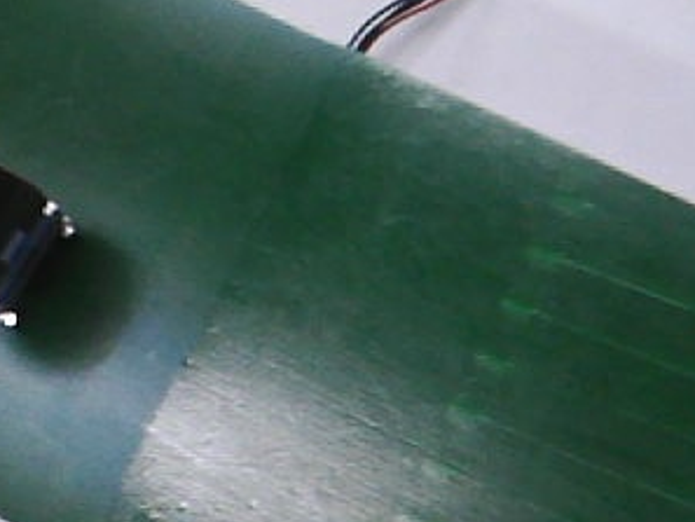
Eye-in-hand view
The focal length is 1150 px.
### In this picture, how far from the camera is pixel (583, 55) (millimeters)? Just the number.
373

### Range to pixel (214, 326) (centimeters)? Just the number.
28.1

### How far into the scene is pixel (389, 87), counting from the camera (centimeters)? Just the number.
29.7

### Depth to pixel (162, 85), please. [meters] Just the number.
0.299

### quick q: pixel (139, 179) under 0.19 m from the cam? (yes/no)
no

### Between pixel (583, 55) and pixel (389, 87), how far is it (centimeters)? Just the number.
10.1

